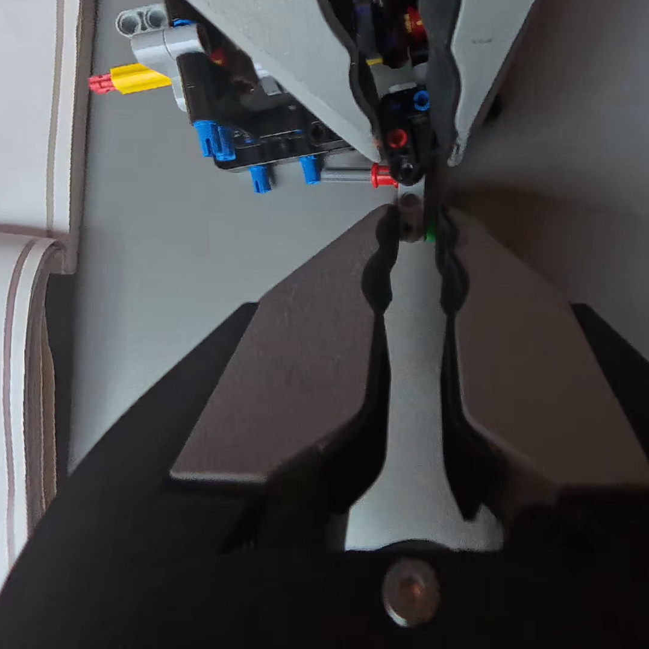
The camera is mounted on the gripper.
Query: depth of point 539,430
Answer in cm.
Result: 6.9
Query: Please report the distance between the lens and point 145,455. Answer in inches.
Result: 3.0
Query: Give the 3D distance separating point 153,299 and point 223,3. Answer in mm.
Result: 111
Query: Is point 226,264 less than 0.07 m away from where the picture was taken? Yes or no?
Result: no
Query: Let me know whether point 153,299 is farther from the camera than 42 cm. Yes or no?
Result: no
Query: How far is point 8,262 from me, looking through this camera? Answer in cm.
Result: 16.3
